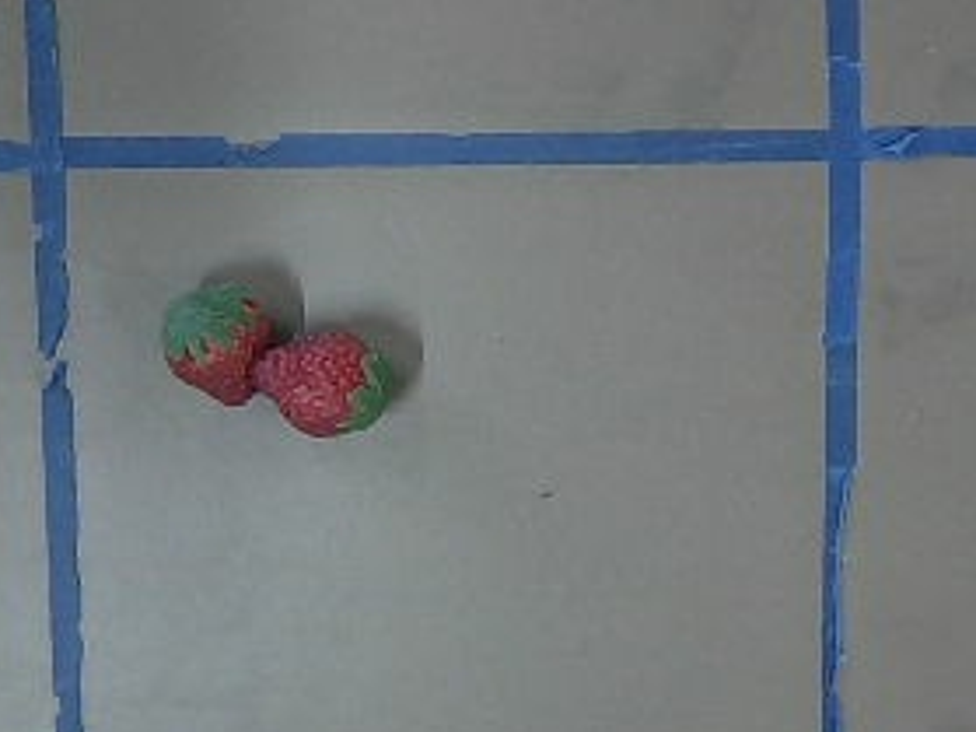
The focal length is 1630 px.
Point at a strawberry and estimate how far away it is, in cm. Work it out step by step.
Location: (218, 327)
Opposite edges: (198, 388), (233, 285)
Size in the image = sqrt((233 - 198)^2 + (388 - 285)^2) = 109 px
Real size: about 3.1 cm
Distance from the camera = focal length * real size / size in the image = 1630 * 3.1 / 109 = 46.4 cm
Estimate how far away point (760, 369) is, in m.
0.504
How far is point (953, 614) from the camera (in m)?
0.514
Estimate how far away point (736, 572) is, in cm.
51.1
